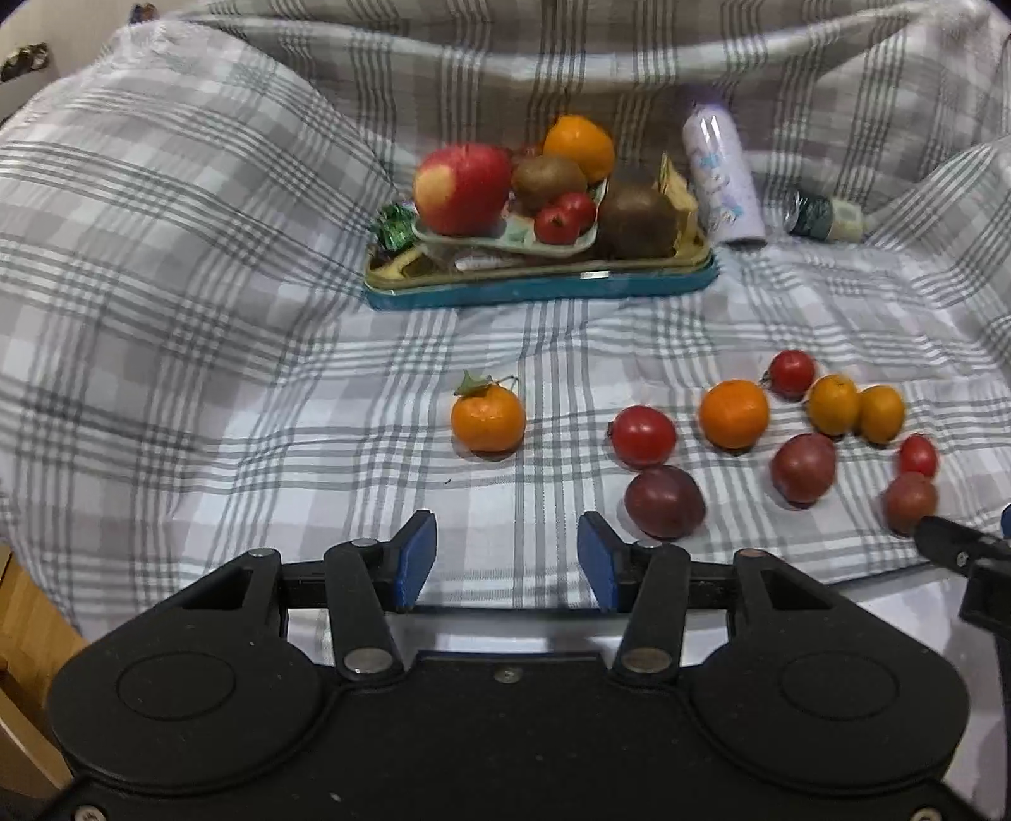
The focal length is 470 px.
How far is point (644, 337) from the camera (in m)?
0.33
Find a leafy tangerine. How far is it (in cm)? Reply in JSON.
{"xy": [488, 419], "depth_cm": 25.5}
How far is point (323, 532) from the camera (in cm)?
24.9
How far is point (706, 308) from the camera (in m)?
0.35
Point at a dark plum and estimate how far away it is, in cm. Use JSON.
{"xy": [665, 501], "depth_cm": 21.6}
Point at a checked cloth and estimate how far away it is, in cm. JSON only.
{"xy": [190, 329], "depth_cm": 28.3}
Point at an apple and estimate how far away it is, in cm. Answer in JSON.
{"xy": [462, 188], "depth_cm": 31.0}
